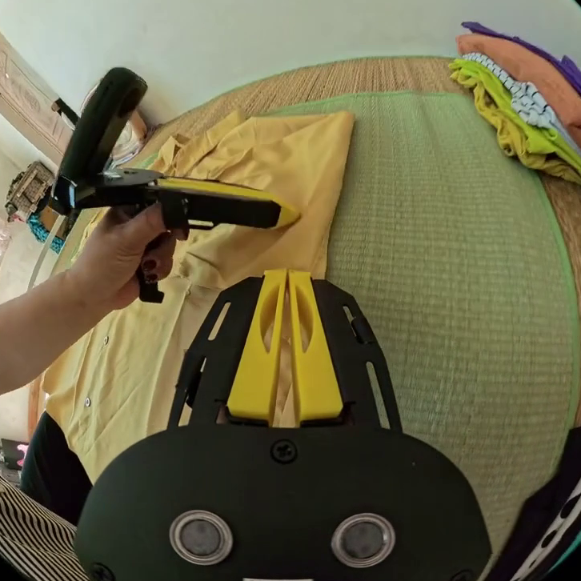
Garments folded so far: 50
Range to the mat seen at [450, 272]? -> 16.8 cm
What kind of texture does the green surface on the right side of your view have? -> It has a woven, straw-like texture.
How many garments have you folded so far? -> 50 garments
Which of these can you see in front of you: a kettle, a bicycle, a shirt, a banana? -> Shirt
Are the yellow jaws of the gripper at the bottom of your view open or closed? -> They are closed, or very nearly so, with only a narrow gap between them.
